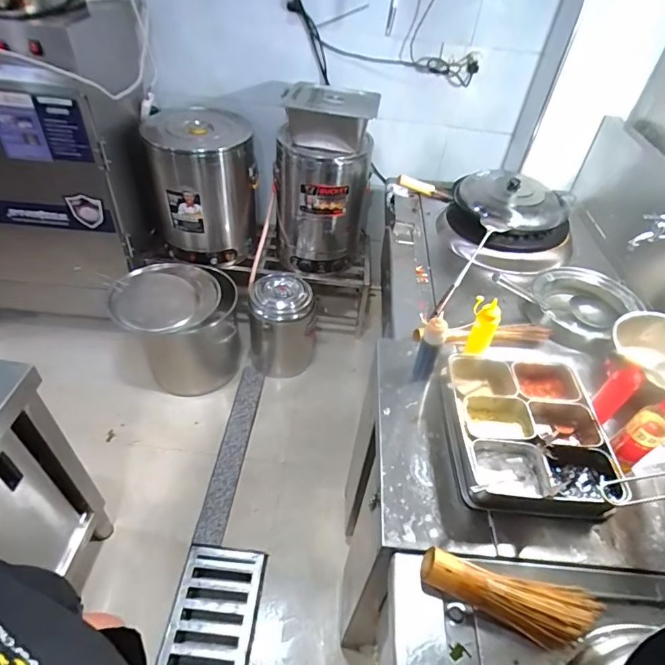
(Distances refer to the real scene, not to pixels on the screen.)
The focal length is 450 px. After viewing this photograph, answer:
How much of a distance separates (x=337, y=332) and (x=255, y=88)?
104.8cm

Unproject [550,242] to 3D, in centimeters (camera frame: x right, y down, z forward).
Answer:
(67.2, -27.7, 137.8)

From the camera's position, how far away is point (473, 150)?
1778 millimetres

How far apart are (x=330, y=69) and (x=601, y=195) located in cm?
101.0

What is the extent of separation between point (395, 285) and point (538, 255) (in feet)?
1.448

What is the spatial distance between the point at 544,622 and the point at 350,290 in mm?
1702

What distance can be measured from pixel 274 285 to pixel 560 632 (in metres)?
1.376

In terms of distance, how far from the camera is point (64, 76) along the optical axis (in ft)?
4.284

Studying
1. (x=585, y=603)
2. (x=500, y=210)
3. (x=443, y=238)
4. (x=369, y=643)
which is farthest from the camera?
(x=443, y=238)

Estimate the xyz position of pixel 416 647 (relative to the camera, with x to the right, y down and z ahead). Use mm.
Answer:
(131, 491, 697)

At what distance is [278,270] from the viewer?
1.841 meters

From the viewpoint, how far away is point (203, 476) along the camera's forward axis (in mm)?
1584

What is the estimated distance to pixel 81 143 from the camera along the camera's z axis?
1.360 metres

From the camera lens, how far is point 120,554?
139.2 cm

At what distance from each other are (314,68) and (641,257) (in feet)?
4.346

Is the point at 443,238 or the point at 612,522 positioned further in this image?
the point at 443,238

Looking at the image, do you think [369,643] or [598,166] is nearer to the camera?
[369,643]

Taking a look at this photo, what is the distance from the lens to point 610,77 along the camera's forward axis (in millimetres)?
1444

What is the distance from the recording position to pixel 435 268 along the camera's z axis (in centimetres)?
159.5

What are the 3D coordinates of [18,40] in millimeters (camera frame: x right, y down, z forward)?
(-845, -787, 1205)

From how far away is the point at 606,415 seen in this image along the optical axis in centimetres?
89.6

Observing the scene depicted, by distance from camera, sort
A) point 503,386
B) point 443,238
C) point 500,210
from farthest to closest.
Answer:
point 443,238, point 500,210, point 503,386
